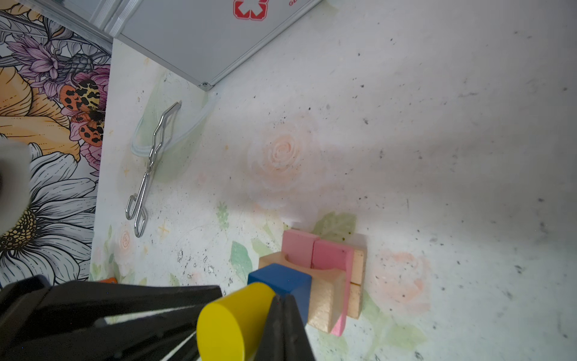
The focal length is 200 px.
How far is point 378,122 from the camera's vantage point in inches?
6.71

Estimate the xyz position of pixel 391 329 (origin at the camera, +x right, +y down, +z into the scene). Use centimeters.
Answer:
(8.4, 9.9, 15.5)

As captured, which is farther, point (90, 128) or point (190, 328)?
point (90, 128)

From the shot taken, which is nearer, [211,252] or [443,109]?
[443,109]

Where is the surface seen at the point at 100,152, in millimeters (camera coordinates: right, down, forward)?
(-483, -98, 537)

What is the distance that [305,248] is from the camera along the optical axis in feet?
0.54

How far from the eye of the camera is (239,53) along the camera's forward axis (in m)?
0.24

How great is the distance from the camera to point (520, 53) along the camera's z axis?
129mm

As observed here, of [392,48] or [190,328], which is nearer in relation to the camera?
[190,328]

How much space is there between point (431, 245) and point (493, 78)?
0.11 metres

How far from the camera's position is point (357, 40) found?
0.605 ft

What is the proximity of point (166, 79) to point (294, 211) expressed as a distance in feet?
1.10

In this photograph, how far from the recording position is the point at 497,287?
12.7cm

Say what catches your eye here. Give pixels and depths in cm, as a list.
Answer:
- blue block (281, 278): 12.0 cm
- yellow cylinder (230, 322): 8.4 cm

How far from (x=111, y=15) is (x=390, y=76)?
252 millimetres

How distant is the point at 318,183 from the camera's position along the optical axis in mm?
196

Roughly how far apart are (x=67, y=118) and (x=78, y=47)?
0.17 meters

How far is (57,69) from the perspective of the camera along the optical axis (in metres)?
0.47
